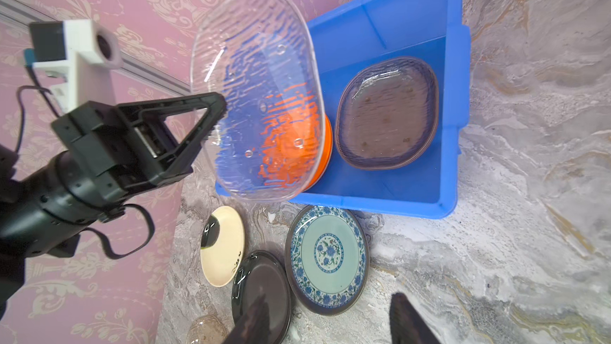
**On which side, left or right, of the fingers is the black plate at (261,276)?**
left

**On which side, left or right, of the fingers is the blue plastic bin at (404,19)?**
right

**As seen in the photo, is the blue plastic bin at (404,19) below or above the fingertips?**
above

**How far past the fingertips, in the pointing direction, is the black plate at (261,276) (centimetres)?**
24 centimetres

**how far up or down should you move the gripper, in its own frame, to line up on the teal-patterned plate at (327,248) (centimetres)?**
down by 17 centimetres

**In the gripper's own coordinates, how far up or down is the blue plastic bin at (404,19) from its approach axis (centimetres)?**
up by 12 centimetres

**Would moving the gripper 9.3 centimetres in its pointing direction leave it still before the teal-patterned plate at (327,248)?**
yes

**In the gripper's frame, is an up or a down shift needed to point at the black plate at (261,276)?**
down

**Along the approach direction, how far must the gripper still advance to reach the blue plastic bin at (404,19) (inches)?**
11 inches

